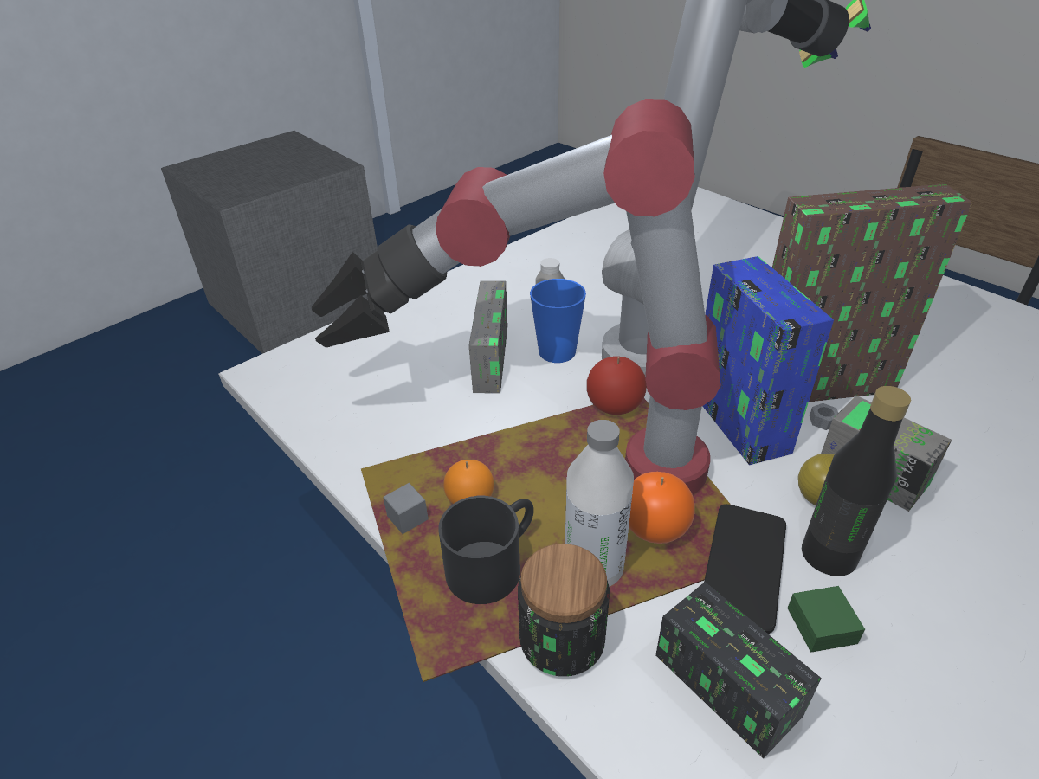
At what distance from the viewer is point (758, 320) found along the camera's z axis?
817 millimetres

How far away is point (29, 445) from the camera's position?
230.6 centimetres

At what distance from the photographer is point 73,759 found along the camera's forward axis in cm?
153.2

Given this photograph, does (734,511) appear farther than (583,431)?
No

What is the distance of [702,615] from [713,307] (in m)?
0.408

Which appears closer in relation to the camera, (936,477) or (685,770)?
(685,770)

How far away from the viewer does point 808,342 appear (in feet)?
2.619

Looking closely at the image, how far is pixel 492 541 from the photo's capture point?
0.813 m

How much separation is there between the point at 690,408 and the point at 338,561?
140.0 cm

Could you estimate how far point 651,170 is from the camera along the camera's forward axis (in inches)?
24.32

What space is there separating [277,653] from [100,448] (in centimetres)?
105.0

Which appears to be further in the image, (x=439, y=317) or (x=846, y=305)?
(x=439, y=317)

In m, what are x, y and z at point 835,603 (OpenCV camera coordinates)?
(0.319, 0.217, 0.719)

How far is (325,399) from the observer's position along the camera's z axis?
3.378 feet

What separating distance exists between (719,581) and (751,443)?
0.203m

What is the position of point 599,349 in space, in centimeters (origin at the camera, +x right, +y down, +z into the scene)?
(12.5, -6.3, 110.8)

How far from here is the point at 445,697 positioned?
1.620 m
